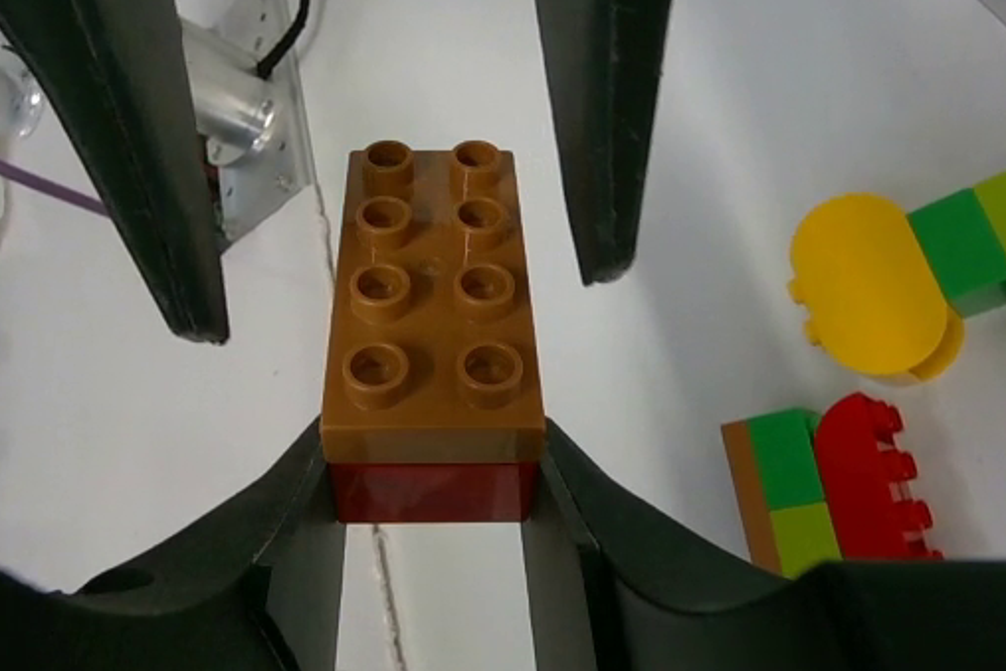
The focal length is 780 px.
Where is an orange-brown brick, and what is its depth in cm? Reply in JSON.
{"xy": [434, 305], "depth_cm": 12.2}
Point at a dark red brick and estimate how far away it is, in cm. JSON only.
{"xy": [434, 491], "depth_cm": 12.3}
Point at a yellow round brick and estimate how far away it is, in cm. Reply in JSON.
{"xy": [870, 286], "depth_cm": 25.2}
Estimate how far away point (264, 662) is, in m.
0.08
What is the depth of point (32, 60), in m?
0.09
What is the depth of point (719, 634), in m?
0.04
